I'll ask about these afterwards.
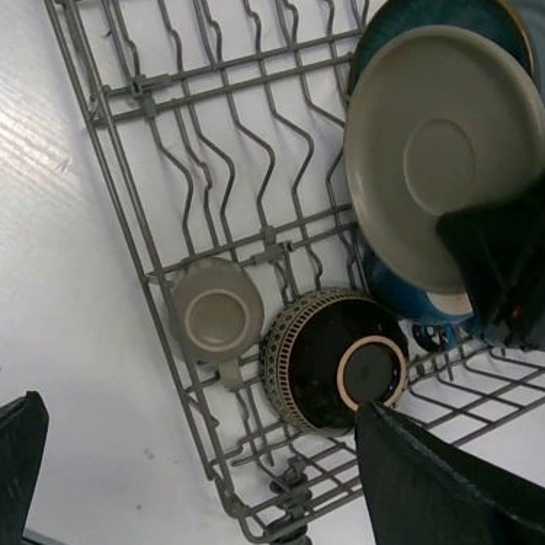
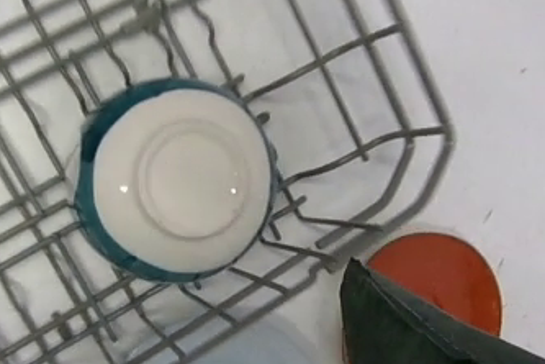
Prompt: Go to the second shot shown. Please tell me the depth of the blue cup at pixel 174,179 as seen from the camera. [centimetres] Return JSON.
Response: {"estimate_cm": 31.1}

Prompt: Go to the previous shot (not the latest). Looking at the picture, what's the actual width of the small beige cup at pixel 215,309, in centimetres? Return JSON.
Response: {"estimate_cm": 6.2}

